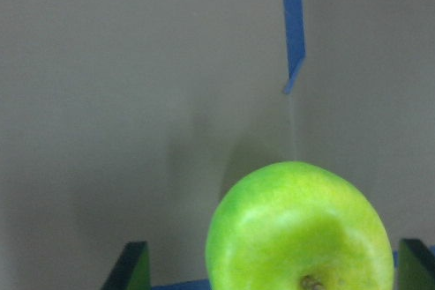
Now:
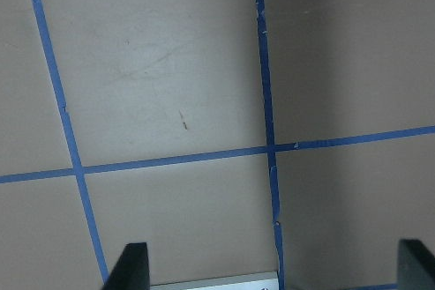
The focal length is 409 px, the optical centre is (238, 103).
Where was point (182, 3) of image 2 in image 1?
hidden
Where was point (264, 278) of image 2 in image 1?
out of view
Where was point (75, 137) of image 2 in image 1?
out of view
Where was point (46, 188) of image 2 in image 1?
out of view
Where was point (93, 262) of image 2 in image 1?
out of view
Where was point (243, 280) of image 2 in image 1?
out of view
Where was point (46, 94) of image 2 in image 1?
out of view
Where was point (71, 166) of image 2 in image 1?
out of view
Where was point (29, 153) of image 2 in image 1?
out of view
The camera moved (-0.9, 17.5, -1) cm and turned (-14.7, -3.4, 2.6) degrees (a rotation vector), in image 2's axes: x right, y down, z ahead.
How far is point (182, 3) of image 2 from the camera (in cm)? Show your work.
In image 1: hidden, so can't triangulate
Depth by eye ~ 44.7 cm
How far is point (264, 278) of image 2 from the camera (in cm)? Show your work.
In image 1: out of view, so can't triangulate
Depth by eye ~ 57.0 cm
